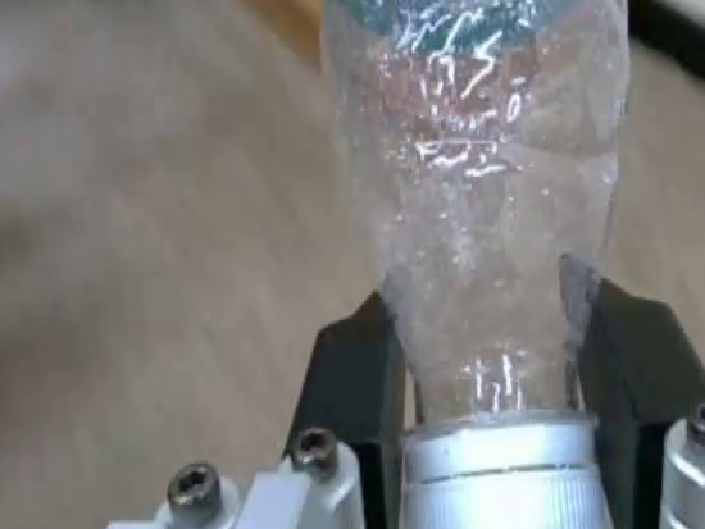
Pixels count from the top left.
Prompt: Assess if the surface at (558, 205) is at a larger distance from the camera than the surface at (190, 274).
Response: No.

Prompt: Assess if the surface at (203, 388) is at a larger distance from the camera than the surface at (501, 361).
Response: Yes.

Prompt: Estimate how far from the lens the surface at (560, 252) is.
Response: The z-distance from the camera to the surface at (560, 252) is 10.4 centimeters.

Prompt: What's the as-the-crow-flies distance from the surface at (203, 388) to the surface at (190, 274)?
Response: The 3D distance between the surface at (203, 388) and the surface at (190, 274) comes to 8.1 centimeters.

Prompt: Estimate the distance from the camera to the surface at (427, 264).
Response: In this image, the depth of the surface at (427, 264) is roughly 10.7 centimeters.

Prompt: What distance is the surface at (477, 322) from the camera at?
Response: The estimated depth of the surface at (477, 322) from the camera is 10.5 centimeters.

